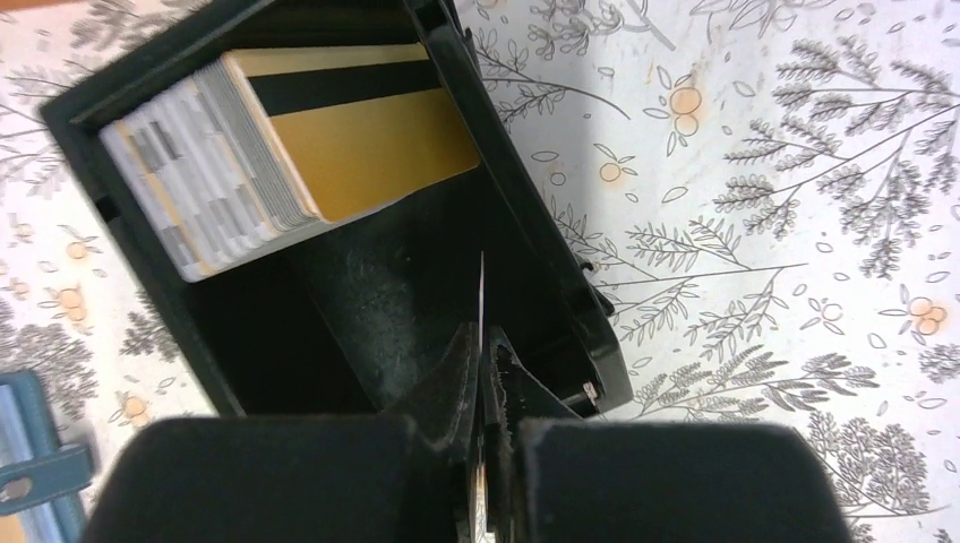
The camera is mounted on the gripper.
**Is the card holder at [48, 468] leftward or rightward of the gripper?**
left

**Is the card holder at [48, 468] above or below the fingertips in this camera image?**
below

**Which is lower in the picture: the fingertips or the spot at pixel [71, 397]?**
the spot at pixel [71, 397]

